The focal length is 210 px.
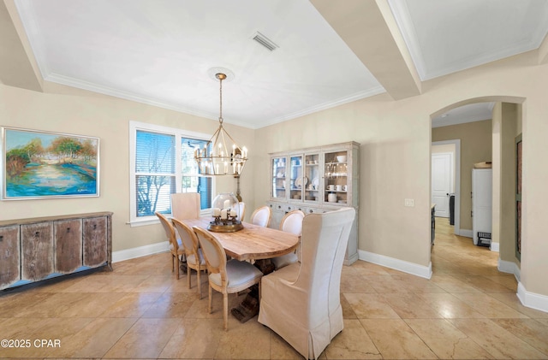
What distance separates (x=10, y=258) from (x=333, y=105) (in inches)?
195

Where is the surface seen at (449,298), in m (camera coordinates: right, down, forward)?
(2.01, 1.36, 2.42)

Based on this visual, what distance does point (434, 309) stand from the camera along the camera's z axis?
2.21 m

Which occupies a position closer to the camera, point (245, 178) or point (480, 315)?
point (480, 315)

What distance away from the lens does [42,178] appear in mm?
2902

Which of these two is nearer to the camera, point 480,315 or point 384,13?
point 384,13

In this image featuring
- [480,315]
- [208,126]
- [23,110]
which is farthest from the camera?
[208,126]

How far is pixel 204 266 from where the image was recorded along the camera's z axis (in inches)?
94.8

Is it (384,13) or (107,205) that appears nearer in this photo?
(384,13)

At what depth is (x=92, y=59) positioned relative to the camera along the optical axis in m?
2.58

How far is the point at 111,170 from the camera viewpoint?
3.46 meters

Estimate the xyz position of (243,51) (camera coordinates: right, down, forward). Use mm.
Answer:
(-344, -1454, 2404)

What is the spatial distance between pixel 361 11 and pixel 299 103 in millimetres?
2480

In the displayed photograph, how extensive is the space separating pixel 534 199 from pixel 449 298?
4.56 ft

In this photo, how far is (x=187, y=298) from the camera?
2.42 meters

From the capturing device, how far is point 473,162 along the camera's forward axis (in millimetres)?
4980

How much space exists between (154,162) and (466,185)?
699cm

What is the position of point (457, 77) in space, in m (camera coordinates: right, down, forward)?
(2.33, -1.30, 2.69)

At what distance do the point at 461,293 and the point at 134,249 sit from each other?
4.79 metres

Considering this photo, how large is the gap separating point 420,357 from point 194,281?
2.53 meters

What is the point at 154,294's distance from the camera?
2516 mm

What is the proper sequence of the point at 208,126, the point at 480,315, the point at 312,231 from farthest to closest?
the point at 208,126 → the point at 480,315 → the point at 312,231

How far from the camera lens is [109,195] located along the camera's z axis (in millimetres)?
3441
